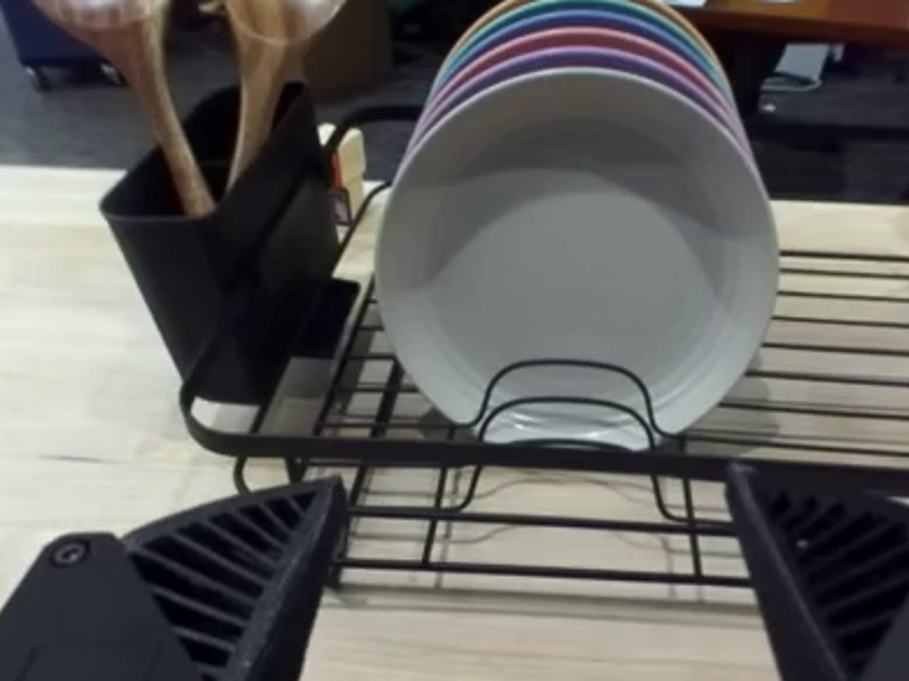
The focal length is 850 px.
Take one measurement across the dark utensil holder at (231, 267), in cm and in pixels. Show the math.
Real size ≈ 13.2 cm
Opposite edges: (189, 116), (300, 355)
Size in the image = √((300 - 189)² + (355 - 116)²) = 264 px
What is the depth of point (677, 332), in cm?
39.6
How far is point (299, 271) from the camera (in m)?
0.431
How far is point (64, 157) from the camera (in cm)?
271.6
